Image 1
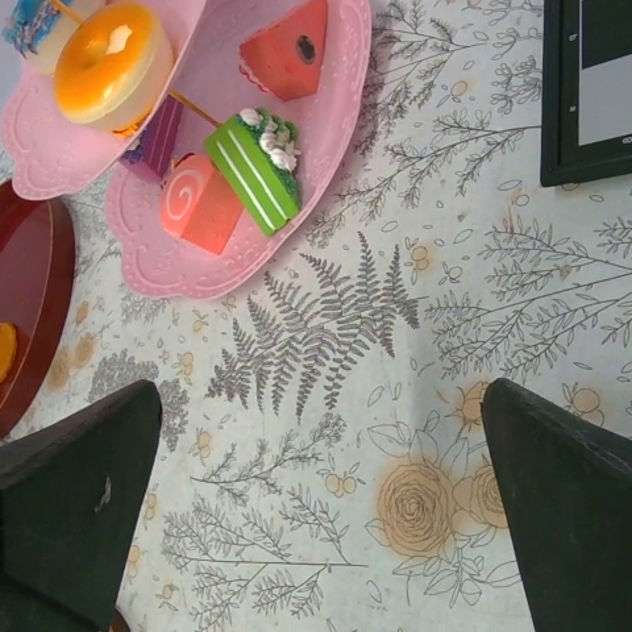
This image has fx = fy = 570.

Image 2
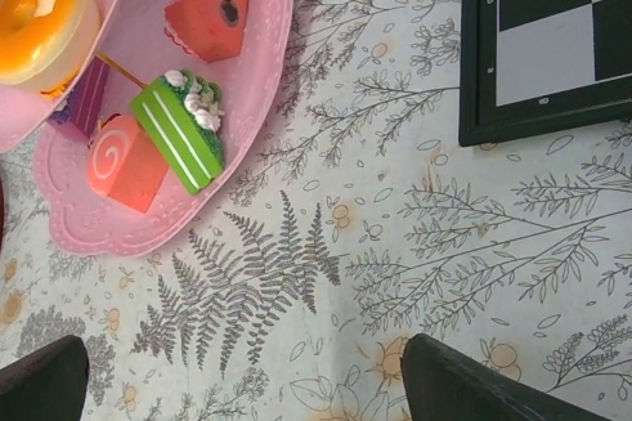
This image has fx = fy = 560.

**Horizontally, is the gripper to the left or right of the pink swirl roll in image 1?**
Right

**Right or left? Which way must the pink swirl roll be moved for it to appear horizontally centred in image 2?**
Right

